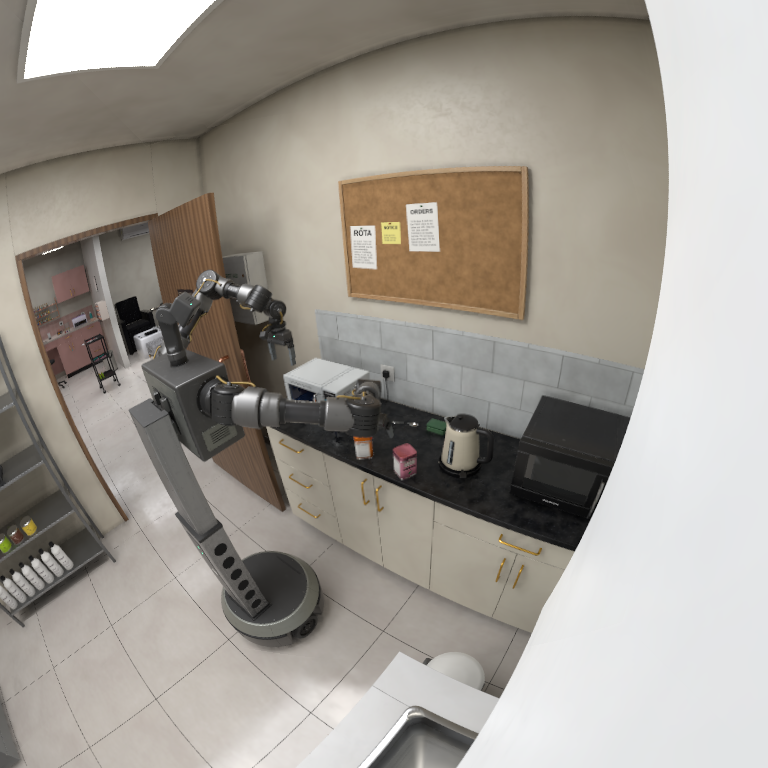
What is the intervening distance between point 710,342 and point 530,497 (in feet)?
4.21

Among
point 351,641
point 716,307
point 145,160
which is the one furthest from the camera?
point 145,160

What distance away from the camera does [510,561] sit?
3.998 ft

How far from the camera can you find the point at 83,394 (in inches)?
170.81

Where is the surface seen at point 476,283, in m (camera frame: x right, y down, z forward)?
(0.376, -0.409, 1.361)

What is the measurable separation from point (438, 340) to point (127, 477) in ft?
10.11

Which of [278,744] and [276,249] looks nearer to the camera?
[278,744]

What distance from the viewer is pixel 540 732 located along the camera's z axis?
0.07 m

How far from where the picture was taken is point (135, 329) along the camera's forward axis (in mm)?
5674

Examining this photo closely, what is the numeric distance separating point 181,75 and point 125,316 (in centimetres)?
655.3

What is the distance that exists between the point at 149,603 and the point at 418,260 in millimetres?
2527

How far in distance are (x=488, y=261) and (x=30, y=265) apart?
8.01 metres

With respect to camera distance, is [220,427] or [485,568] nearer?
[220,427]

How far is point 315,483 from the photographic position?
5.983ft

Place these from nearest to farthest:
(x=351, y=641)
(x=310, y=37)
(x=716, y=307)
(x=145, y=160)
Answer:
1. (x=716, y=307)
2. (x=310, y=37)
3. (x=351, y=641)
4. (x=145, y=160)

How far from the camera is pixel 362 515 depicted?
1.69m

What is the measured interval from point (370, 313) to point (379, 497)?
0.90 meters

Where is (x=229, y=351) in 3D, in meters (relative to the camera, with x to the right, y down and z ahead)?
(-0.848, -0.178, 1.802)

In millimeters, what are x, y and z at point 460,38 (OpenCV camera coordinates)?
(302, -1365, 888)

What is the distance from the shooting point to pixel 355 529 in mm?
1798

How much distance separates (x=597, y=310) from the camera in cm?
112.5

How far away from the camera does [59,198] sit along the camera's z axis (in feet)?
4.31

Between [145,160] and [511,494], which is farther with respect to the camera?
[145,160]
